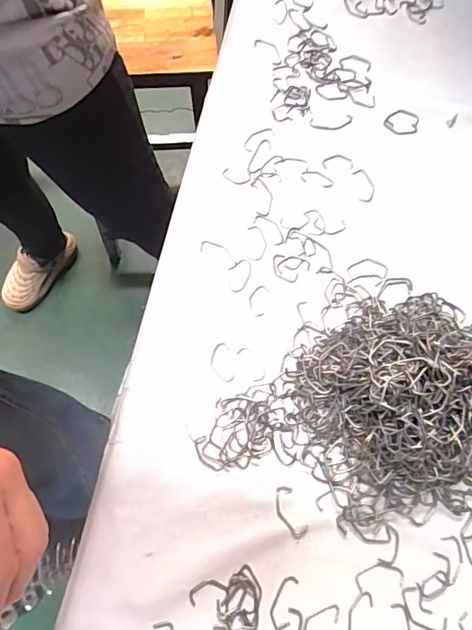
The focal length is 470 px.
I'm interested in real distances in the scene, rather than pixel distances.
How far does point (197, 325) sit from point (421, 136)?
1.073ft

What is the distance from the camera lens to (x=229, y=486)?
0.39 meters

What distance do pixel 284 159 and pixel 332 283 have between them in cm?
14.7

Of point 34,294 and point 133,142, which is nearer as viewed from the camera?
point 133,142

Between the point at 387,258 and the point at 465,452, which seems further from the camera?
the point at 387,258

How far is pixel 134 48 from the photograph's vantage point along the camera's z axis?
75.8 centimetres

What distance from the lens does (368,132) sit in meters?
0.52

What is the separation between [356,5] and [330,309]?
15.79 inches

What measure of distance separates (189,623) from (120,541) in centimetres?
7.9

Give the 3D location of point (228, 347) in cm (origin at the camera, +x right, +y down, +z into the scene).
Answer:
(-0.7, 2.9, 43.0)

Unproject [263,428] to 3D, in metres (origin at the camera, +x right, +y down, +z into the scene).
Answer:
(0.023, 0.097, 0.404)

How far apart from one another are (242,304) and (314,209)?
127 mm

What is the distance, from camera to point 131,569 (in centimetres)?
36.5

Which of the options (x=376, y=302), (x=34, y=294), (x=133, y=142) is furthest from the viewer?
(x=34, y=294)

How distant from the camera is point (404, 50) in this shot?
564 millimetres

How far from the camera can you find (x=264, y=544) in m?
0.38

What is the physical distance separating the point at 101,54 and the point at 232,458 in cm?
48.8

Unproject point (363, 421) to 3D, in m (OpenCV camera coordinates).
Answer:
(0.106, 0.088, 0.392)

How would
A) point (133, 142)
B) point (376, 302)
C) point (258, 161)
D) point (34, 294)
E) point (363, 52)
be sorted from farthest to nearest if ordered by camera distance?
point (34, 294)
point (133, 142)
point (363, 52)
point (258, 161)
point (376, 302)

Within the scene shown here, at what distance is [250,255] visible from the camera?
46.0 cm

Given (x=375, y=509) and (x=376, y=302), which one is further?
(x=376, y=302)

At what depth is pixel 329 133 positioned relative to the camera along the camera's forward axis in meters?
0.52

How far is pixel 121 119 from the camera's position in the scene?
2.184ft
